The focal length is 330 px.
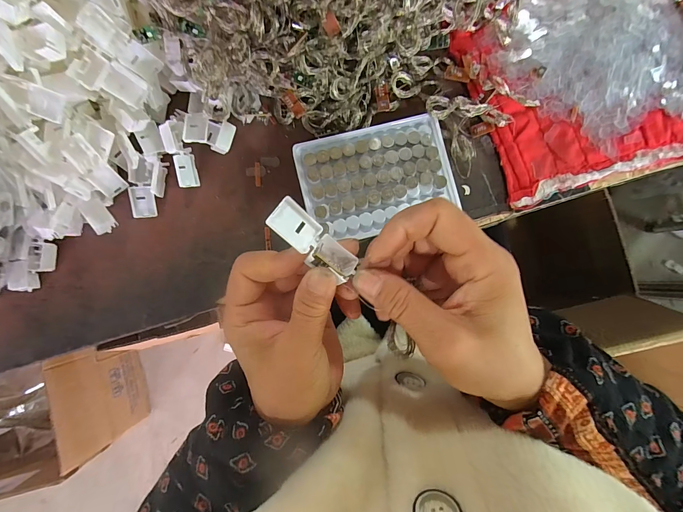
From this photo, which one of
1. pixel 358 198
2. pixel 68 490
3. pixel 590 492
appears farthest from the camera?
pixel 68 490

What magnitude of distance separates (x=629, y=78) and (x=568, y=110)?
0.06m

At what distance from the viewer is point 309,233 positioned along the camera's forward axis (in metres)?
0.18

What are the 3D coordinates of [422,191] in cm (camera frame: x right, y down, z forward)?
(7.1, -5.7, 29.1)

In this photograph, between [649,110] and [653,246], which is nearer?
[649,110]

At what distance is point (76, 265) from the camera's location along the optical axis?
0.982ft

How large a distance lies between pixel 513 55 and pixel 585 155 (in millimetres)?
113

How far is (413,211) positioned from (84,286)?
0.30m

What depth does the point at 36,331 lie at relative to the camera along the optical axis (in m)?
0.30

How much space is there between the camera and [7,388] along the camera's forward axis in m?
0.89

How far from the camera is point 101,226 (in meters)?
0.28

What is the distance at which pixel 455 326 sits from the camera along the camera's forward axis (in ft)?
0.54

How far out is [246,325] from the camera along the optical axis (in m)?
0.20

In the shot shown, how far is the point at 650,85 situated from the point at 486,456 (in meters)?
0.35

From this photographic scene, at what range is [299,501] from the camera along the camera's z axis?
7.12 inches

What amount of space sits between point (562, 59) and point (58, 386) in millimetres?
1028

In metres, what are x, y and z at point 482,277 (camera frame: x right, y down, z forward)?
(0.069, 0.011, 0.163)

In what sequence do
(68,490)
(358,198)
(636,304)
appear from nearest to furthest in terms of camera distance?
(358,198), (636,304), (68,490)

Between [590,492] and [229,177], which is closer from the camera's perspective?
[590,492]

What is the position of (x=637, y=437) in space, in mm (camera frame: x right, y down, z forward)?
(171, 105, 192)

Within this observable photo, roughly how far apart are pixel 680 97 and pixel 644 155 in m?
0.06

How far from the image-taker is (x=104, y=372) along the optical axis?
83.8 centimetres
